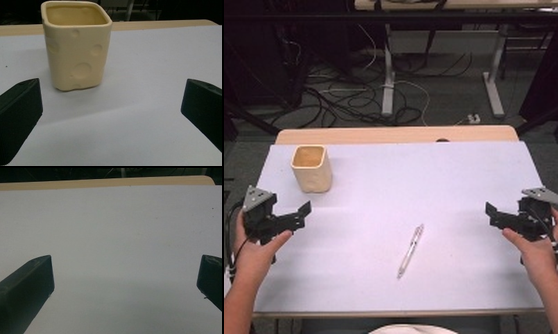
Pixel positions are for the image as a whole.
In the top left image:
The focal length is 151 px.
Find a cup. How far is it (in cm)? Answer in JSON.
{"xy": [76, 45], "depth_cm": 17.8}
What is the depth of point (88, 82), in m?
0.23
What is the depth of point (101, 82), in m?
0.27
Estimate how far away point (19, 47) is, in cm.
30.4
